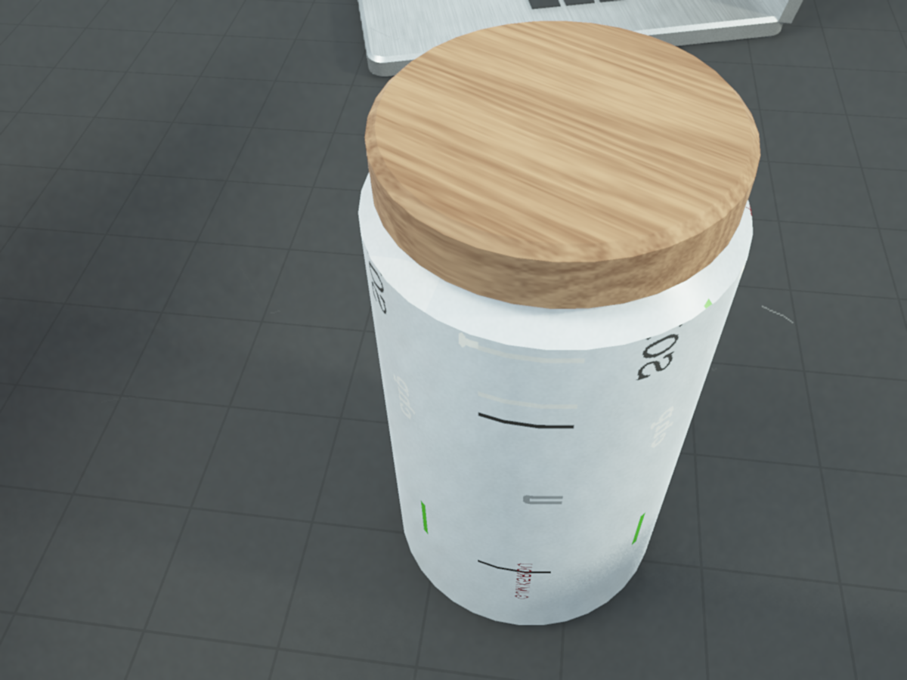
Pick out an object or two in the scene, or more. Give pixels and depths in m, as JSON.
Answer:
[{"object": "jar", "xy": [548, 298], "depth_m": 0.136}]

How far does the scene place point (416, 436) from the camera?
7.34 inches

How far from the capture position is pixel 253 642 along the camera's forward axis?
24.1cm

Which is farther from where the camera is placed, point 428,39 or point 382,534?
point 428,39

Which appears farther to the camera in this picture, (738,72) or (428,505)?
(738,72)

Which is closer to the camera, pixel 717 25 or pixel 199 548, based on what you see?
pixel 199 548

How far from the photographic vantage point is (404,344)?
0.162 m

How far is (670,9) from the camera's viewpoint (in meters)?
0.445

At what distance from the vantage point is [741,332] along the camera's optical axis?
1.028 ft

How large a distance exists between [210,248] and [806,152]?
0.273m

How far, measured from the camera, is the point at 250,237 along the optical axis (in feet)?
1.159

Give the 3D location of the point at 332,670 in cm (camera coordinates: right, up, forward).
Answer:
(-3.5, -9.4, 23.6)

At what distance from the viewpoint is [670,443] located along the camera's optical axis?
184 millimetres

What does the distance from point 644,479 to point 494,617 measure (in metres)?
0.075

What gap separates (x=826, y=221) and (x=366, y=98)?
225 millimetres

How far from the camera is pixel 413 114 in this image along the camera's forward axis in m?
0.153

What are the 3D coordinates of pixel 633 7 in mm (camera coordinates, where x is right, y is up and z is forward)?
(97, 180, 447)

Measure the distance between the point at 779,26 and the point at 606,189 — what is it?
36.8 centimetres
